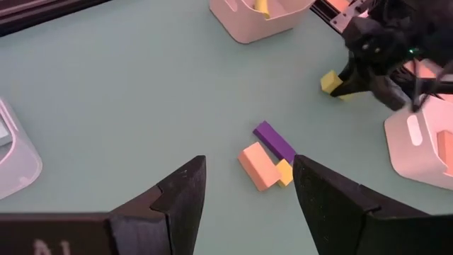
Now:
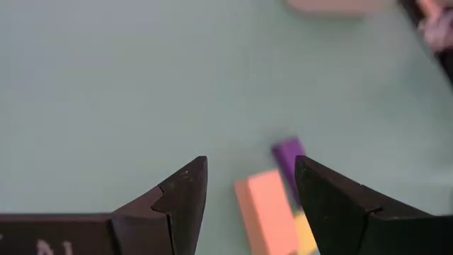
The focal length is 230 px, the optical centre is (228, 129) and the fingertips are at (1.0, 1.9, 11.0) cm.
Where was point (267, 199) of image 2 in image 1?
[256, 158]
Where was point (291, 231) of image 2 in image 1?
[276, 171]
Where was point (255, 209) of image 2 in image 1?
[252, 166]
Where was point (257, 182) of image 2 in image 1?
[248, 150]
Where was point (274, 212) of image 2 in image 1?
[263, 164]
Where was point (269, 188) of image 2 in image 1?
[256, 152]
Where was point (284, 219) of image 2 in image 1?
[270, 167]
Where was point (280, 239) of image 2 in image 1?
[270, 176]
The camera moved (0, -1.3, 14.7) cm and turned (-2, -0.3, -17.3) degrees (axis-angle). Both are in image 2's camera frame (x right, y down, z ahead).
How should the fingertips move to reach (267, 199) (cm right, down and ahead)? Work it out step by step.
Same point in image 1: (256, 158)
Lens distortion: small
Without the rotation = (256, 158) rotated by (2, 0.3, 17.3) degrees = (248, 157)
Disparity in y = 157 − 199 = -42 px
Pixels from centre = 157 − 129 = 28 px
Depth = (focal length × move down − pixels from centre × move ahead) / disparity = (230 × (-1.3) − 28 × 14.7) / (-42) = (-299 − 411.6) / (-42) = -710.6 / (-42) = 16.9 cm
Right of the camera = (x − centre x) × depth / focal length = (267 − 228) × 16.9 / 230 = 2.9 cm
Down from the camera = (y − centre y) × depth / focal length = (199 − 129) × 16.9 / 230 = 5.1 cm
From the fingertips = (right, down, depth) − fingertips = (2.9, 5.1, 16.9) − (1.0, 1.9, 11.0) = (1.9, 3.2, 5.9) cm
Between the fingers? no
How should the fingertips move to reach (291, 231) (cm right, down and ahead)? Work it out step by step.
Same point in image 1: (276, 171)
Lens distortion: small
Without the rotation = (276, 171) rotated by (2, 0.3, 17.3) degrees = (264, 175)
Disparity in y = 175 − 231 = -56 px
Pixels from centre = 175 − 129 = 46 px
Depth = (focal length × move down − pixels from centre × move ahead) / disparity = (230 × (-1.3) − 46 × 14.7) / (-56) = (-299 − 676.2) / (-56) = -975.2 / (-56) = 17.4 cm
Right of the camera ≈ 4.9 cm
Down from the camera ≈ 7.8 cm
From the fingertips = (right, down, depth) − fingertips = (4.9, 7.8, 17.4) − (1.0, 1.9, 11.0) = (3.9, 5.9, 6.4) cm
Between the fingers? no
